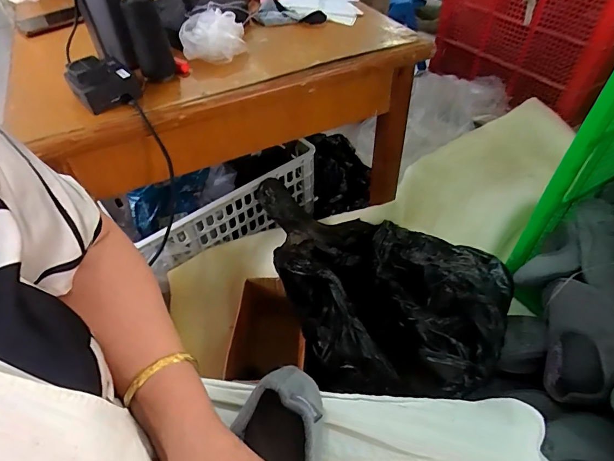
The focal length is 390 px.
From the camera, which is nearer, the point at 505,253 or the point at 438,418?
the point at 438,418

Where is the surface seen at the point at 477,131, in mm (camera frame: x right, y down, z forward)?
(545, -318, 1275)

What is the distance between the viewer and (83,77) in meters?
0.49

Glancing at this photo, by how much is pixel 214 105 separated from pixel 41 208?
0.32 metres

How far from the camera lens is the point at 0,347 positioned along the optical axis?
0.552ft

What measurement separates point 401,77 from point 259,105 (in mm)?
259

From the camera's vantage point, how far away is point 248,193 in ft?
2.90

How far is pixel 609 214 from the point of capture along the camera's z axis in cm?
76.5

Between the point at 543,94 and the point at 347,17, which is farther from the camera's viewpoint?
the point at 543,94

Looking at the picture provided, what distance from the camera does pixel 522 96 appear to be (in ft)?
4.67

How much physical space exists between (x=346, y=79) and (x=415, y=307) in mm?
397

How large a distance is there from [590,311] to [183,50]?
77.8 cm

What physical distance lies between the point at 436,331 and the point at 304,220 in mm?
373

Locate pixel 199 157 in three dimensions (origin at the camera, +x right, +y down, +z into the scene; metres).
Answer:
(-0.162, -0.110, 0.588)

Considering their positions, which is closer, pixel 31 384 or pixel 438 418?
pixel 31 384

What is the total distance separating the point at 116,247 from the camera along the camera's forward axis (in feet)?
1.14

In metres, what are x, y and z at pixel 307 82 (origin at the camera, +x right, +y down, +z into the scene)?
(0.000, -0.215, 0.573)

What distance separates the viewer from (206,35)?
568mm

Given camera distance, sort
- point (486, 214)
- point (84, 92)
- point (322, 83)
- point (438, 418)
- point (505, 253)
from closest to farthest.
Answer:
point (438, 418), point (84, 92), point (322, 83), point (505, 253), point (486, 214)

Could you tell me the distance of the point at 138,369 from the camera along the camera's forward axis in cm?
29.1

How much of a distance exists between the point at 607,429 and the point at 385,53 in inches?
26.75

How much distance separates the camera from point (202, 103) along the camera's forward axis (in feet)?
1.76

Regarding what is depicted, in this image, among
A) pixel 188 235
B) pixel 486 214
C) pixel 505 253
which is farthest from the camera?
pixel 486 214
